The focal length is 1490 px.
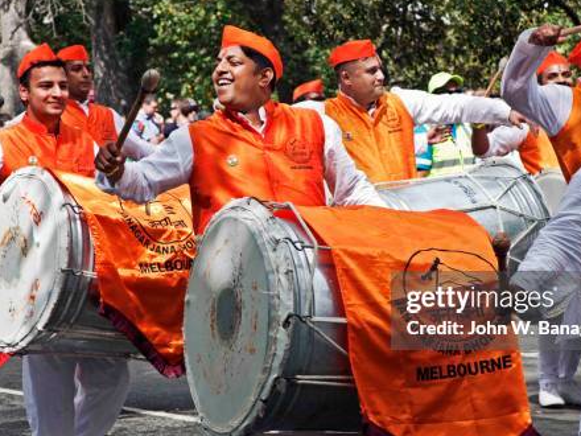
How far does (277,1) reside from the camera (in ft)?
65.9

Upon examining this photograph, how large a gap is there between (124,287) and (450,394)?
189 cm

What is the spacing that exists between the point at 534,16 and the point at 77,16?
12617 mm

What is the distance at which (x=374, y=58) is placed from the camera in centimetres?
780

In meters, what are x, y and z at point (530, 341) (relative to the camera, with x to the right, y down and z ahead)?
(1.71, 0.88, 10.62)

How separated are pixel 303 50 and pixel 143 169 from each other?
17.0 meters

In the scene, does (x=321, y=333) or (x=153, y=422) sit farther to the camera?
(x=153, y=422)

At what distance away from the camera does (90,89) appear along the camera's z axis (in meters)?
8.11

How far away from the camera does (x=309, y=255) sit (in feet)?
14.0

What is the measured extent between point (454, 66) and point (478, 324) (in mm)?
16154

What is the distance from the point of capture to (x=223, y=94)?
214 inches

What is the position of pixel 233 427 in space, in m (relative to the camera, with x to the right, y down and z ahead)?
(-0.16, 0.60, 4.27)

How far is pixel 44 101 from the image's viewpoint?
22.4ft

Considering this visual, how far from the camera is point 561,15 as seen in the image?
20190mm

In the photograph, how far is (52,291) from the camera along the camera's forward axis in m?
5.66

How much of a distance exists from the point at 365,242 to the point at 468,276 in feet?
1.03

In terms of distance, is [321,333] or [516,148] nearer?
[321,333]

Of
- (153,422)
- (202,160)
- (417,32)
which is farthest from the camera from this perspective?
(417,32)

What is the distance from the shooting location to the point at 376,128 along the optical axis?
7.60m

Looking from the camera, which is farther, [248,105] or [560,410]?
[560,410]

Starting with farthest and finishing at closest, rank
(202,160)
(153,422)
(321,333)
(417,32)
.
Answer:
(417,32) > (153,422) > (202,160) > (321,333)

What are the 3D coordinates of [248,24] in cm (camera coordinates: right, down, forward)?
(-58, -269, 2077)

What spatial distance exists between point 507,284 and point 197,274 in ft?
3.33
